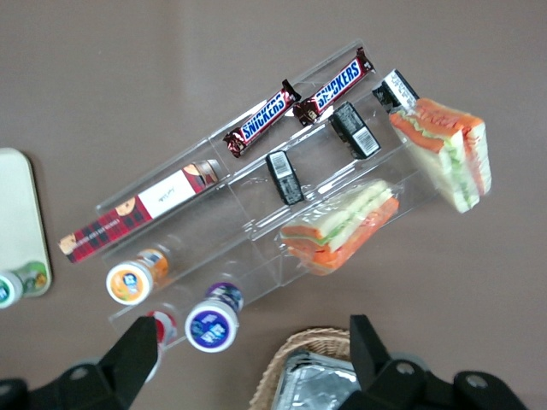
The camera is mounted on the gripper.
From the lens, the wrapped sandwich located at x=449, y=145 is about 0.308 meters away.
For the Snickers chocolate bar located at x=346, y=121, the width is 0.034 meters.
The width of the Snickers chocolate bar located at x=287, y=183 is 0.027 meters.
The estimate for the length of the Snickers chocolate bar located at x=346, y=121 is 0.072 meters.
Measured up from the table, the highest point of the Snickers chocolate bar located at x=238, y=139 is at 0.051 meters.
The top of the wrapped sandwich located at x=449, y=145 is 0.258 meters above the table.
